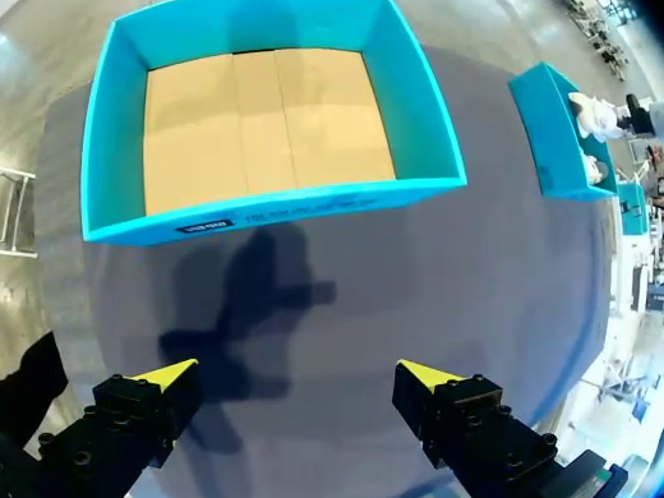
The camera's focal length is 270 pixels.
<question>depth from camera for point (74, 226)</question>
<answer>Roughly 26.3 cm</answer>
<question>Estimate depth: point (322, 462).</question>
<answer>Roughly 35.0 cm</answer>
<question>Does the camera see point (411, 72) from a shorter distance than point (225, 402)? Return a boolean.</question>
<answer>True</answer>
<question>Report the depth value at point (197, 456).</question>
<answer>Roughly 30.0 cm</answer>
